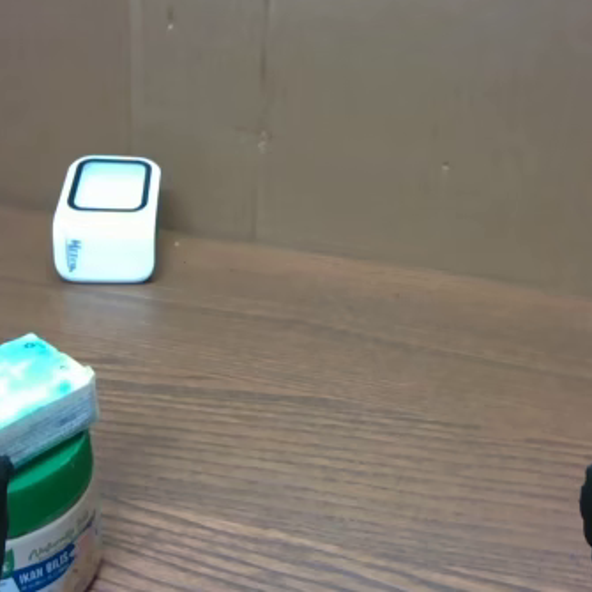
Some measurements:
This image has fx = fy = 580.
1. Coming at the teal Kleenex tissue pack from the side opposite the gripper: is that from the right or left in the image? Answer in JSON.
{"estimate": "left"}
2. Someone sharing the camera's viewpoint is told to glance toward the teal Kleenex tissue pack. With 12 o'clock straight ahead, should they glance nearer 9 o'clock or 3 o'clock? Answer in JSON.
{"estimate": "9 o'clock"}
